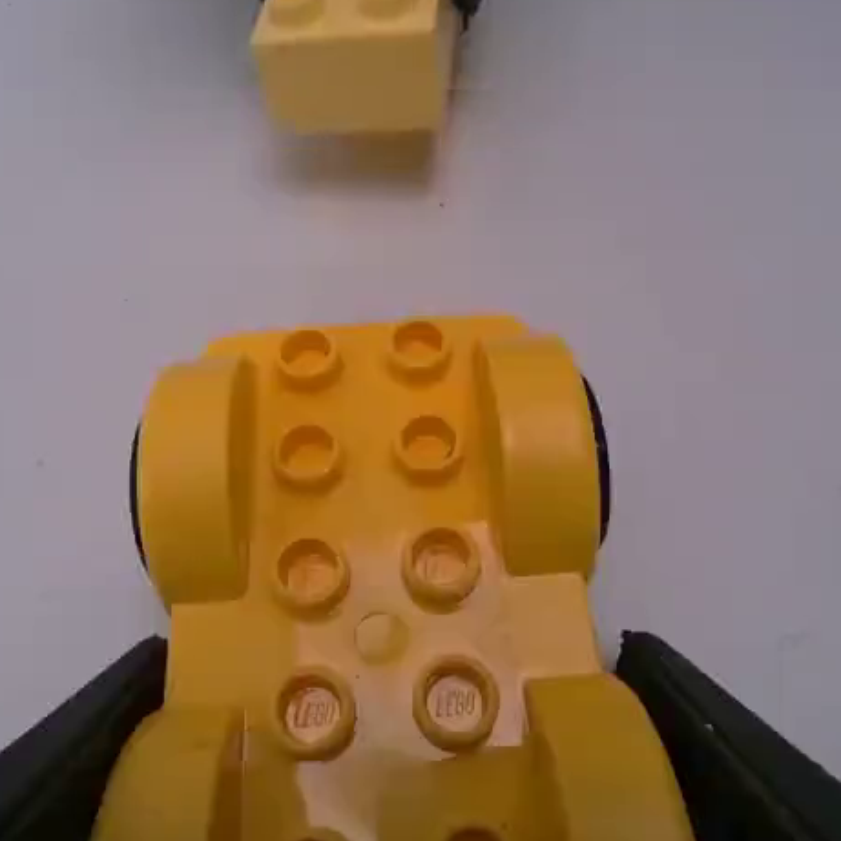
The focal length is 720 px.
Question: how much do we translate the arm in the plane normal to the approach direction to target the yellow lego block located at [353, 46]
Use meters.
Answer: left by 0.008 m, up by 0.076 m

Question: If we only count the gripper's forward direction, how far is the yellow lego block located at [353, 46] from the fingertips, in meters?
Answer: 0.066 m

